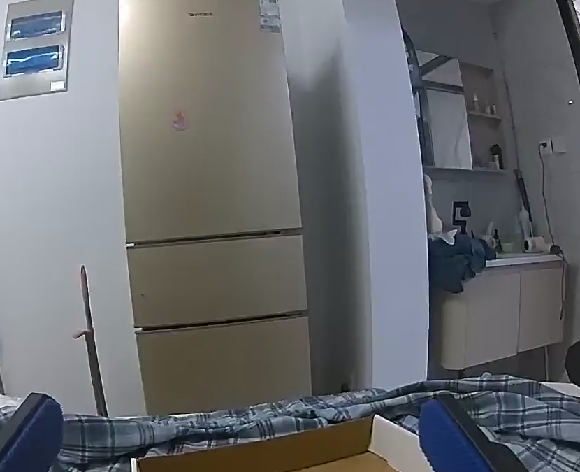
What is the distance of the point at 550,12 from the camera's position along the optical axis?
176.4 cm

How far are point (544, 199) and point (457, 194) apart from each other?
21.14 inches

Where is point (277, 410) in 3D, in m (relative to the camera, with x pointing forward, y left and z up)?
(0.526, 0.014, -0.225)

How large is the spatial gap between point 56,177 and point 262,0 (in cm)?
106.8

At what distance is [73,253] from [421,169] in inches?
54.78

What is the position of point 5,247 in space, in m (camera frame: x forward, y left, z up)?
(1.504, 1.172, -0.026)

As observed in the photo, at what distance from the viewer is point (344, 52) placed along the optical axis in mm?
1505

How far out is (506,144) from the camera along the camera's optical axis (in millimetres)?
2167

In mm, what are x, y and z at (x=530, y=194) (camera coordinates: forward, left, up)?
(2125, -1348, 251)

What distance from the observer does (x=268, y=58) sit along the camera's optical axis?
1301 mm

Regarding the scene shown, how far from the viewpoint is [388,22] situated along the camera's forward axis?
1.503 metres

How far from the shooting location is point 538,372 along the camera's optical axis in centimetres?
203.4

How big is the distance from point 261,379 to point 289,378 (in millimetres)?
93

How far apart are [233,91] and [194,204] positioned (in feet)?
1.224

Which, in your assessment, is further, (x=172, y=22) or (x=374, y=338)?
(x=374, y=338)

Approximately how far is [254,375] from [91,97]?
1.304 metres

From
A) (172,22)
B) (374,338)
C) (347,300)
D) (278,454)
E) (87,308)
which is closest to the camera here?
(278,454)

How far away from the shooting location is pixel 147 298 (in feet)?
3.888

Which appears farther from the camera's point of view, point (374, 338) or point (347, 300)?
point (347, 300)

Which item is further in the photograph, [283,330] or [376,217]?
[376,217]

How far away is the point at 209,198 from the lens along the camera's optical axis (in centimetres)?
124.1

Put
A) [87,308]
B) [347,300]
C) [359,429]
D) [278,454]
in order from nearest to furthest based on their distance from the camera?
[278,454]
[359,429]
[87,308]
[347,300]

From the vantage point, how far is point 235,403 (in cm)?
124.8
